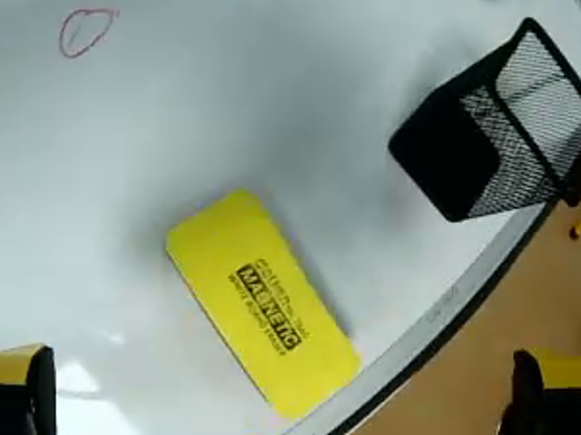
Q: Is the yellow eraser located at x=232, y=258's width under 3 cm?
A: no
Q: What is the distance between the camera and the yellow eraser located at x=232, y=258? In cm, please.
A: 18.0 cm
